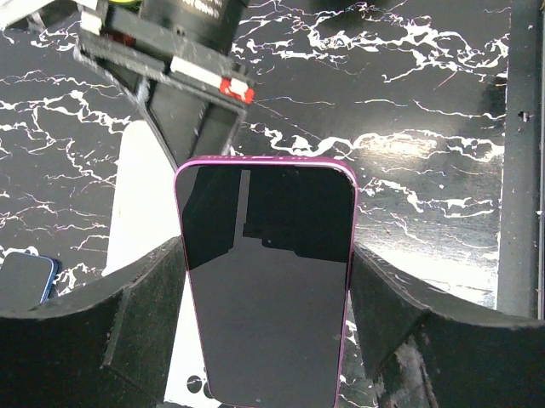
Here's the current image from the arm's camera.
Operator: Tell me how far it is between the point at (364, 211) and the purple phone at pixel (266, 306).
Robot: 21 centimeters
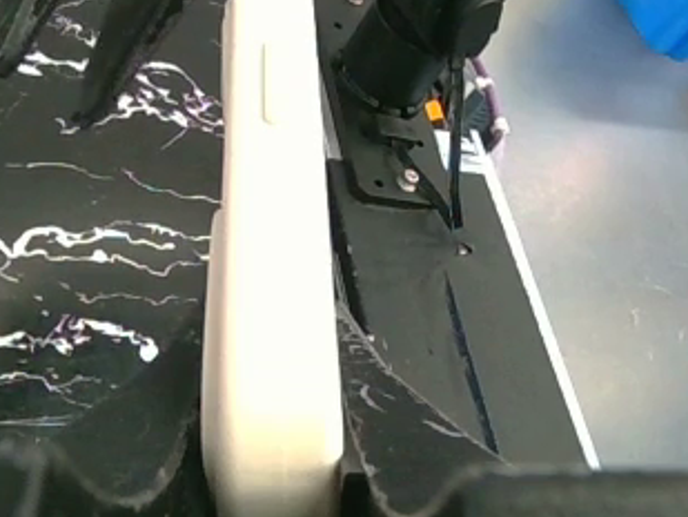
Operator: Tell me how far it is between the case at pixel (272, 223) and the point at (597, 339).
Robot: 49 centimeters
